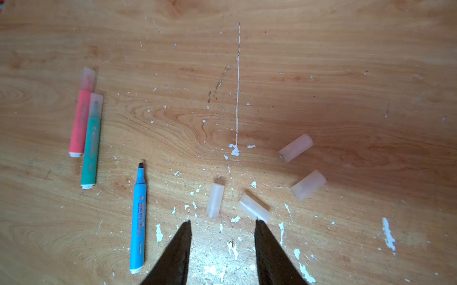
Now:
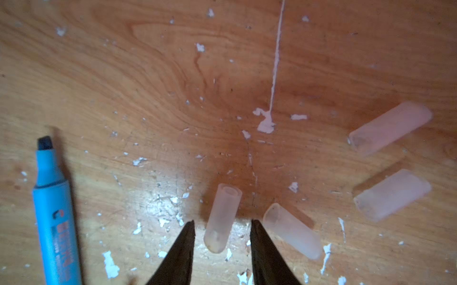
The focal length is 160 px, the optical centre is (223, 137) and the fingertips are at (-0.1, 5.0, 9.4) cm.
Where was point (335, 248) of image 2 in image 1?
[286, 226]
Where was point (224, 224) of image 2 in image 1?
[215, 204]
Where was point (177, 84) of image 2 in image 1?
[194, 136]
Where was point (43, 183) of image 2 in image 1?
[138, 182]
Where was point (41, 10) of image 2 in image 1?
[146, 115]
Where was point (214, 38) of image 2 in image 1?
[209, 116]
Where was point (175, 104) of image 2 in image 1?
[193, 145]
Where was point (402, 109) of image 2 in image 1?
[301, 138]
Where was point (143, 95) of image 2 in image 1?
[180, 142]
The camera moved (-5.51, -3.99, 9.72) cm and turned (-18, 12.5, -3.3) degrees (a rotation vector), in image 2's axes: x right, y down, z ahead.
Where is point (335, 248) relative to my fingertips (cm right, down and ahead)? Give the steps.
Same point in image 1: (286, 226)
Lens distortion: small
With the camera's turn undone = (286, 226) rotated by (18, -12.5, 3.3) degrees = (241, 167)
Shift in x = 241 − 335 = -94 px
Pixels from centre = 241 − 223 = 18 px
Depth = (focal length × move right − pixels from centre × move ahead) / shift = (160 × (-5.51) − 18 × 9.72) / (-94) = (-881.6 − 174.96) / (-94) = -1056.56 / (-94) = 11.2 cm
Right of the camera ≈ 7.8 cm
Down from the camera ≈ 7.3 cm
Offset = (right, down, depth) − fingertips = (7.8, 7.3, 11.2) − (-0.1, 5.0, 9.4) = (7.9, 2.3, 1.8) cm
Between the fingers? no
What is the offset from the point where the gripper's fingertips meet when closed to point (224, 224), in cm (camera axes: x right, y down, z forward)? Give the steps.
Same point in image 1: (215, 204)
Lens distortion: small
With the camera's turn undone = (215, 204) rotated by (18, -12.5, 3.3) degrees = (178, 150)
Shift in y = 150 − 224 = -74 px
Pixels from centre = 150 − 137 = 13 px
Depth = (focal length × move down − pixels from centre × move ahead) / shift = (160 × (-3.99) − 13 × 9.72) / (-74) = (-638.4 − 126.36) / (-74) = -764.76 / (-74) = 10.3 cm
Right of the camera ≈ 0.1 cm
Down from the camera ≈ 5.2 cm
Offset = (right, down, depth) − fingertips = (0.1, 5.2, 10.3) − (-0.1, 5.0, 9.4) = (0.2, 0.2, 0.9) cm
Between the fingers? maybe
